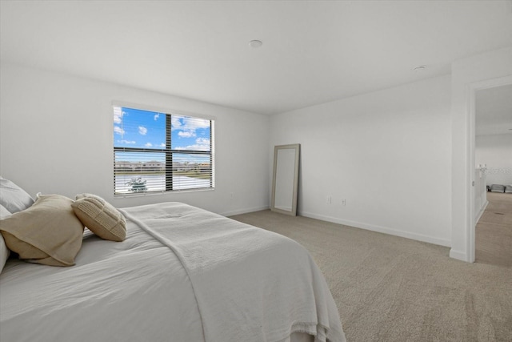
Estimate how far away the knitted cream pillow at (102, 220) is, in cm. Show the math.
Endpoints: (75, 198), (126, 236)
Physical size ~ 38.9 cm
Size in pixels = sqrt((126 - 75)**2 + (236 - 198)**2) = 64 px
Focal length ~ 230 px
Distance = focal length * physical size / size in pixels = 230 * 38.9 / 64 = 139.8 cm
